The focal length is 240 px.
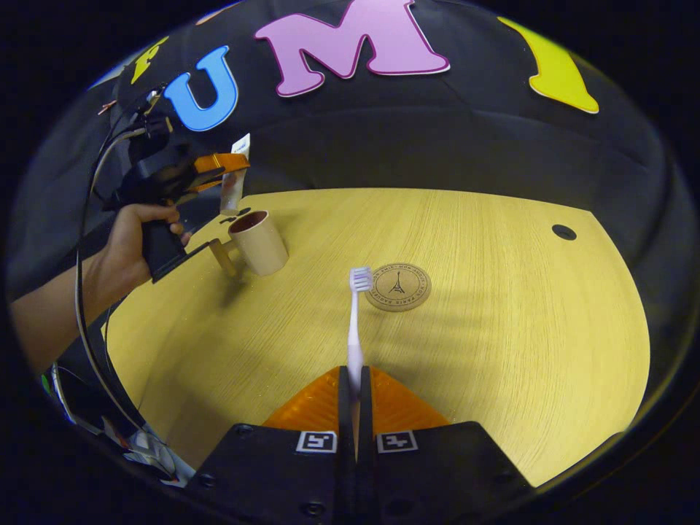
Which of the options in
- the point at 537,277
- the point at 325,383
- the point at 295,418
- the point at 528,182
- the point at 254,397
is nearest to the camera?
the point at 295,418

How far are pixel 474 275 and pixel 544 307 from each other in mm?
117

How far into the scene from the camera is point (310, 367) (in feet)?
0.78

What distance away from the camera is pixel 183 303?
369 mm

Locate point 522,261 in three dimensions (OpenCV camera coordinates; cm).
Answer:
(26.6, -0.4, 29.2)

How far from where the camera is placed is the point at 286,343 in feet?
0.88

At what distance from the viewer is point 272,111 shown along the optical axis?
422 mm

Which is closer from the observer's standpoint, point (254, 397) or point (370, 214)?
point (254, 397)

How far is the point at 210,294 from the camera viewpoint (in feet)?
1.22

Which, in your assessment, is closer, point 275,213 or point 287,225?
point 287,225

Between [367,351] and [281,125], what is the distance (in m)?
0.56

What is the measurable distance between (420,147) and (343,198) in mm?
234

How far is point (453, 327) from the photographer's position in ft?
0.79

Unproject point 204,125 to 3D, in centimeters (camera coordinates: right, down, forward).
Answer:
(-41.5, -45.5, 46.8)

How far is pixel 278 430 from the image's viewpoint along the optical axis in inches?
2.52

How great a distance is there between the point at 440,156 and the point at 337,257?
324 mm

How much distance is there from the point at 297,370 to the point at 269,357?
1.79 inches

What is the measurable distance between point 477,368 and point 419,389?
66 millimetres

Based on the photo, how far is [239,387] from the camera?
0.733 feet

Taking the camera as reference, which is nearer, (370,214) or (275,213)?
(370,214)

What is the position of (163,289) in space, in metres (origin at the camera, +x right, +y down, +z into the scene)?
(-0.439, 0.069, 0.423)

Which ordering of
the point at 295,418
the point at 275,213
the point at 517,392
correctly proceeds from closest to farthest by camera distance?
the point at 295,418
the point at 517,392
the point at 275,213

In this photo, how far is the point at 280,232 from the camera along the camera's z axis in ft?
1.61
